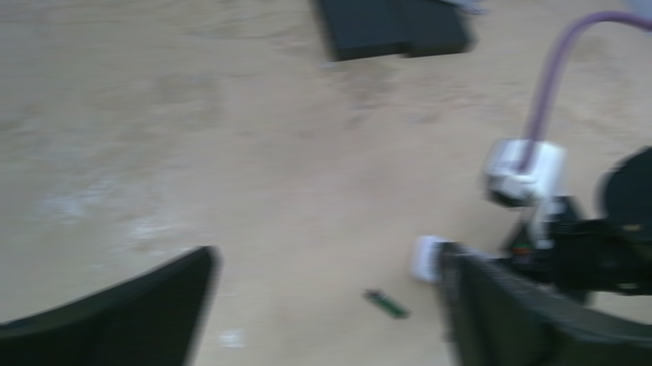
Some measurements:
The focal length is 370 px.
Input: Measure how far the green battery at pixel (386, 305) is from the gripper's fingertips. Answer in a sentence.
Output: The gap between the jaw tips and the green battery at pixel (386, 305) is about 25.7 cm.
